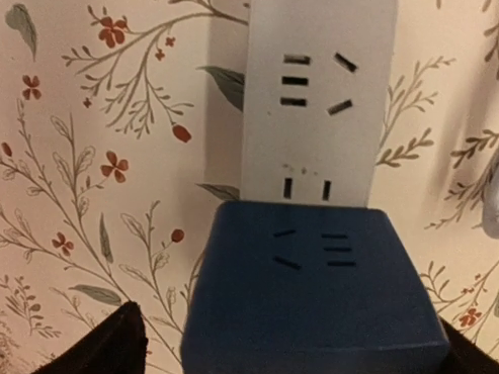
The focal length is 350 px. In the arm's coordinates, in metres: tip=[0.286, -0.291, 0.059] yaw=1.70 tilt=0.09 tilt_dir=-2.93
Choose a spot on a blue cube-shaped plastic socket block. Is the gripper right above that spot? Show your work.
Blue cube-shaped plastic socket block: pixel (312, 303)
Where the gripper would land: (275, 223)
Error right in the picture ≈ 0.008 m
Error up in the picture ≈ 0.026 m (measured in the arm's xy plane; from this camera angle, the point appears below the landing spot)
Picture right, in the arm's axes = (cos(yaw), sin(yaw)) = (cos(1.70), sin(1.70)) = (-0.129, 0.992)
Picture up, in the arm's axes = (-sin(yaw), cos(yaw)) = (-0.992, -0.129)
Move = error right · picture right + error up · picture up = 0.008 · (-0.129, 0.992) + 0.026 · (-0.992, -0.129) = (-0.027, 0.005) m
Goal = tip + move = (0.286, -0.291) + (-0.027, 0.005) = (0.259, -0.286) m
Distance to move = √((-0.027)² + 0.005²) = 0.027 m
Lined up (within 0.02 m)? 0.027 ≥ 0.02, so no
